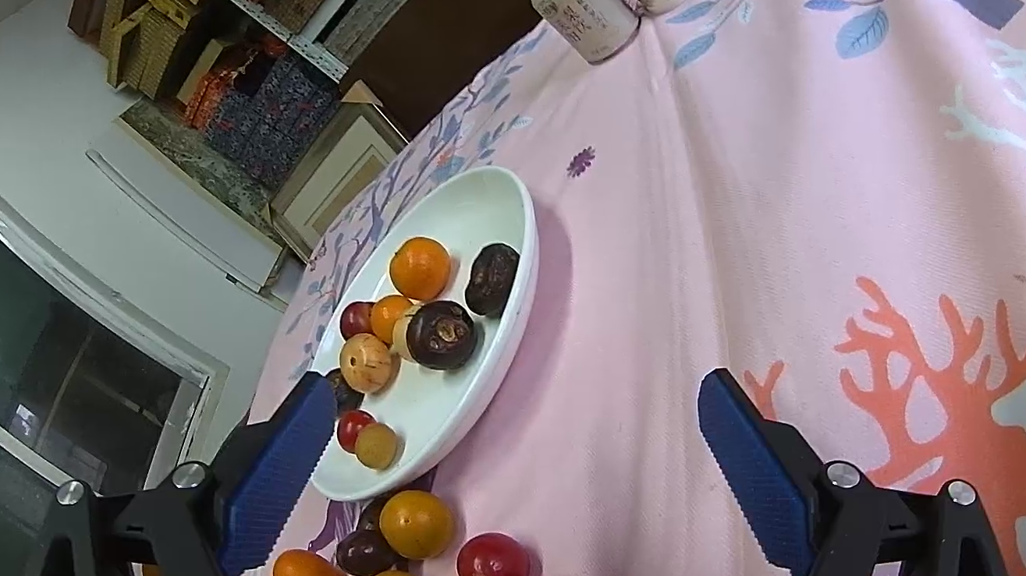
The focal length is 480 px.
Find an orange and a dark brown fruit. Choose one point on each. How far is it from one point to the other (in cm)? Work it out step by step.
Orange: pixel (422, 262), depth ≈ 33.3 cm
Dark brown fruit: pixel (491, 279), depth ≈ 26.3 cm
Difference in the image plane ≈ 5.3 cm
Depth difference = 33.3 - 26.3 = 7.0 cm
Total distance = √(difference in the image plane² + depth difference²) = √(5.3² + 7.0²) = 8.8 cm
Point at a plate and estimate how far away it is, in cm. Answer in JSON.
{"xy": [478, 209], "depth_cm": 35.6}
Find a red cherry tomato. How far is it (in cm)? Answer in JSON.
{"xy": [491, 561], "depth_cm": 15.9}
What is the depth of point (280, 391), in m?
0.520
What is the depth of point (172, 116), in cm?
139.5
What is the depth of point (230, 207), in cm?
149.4
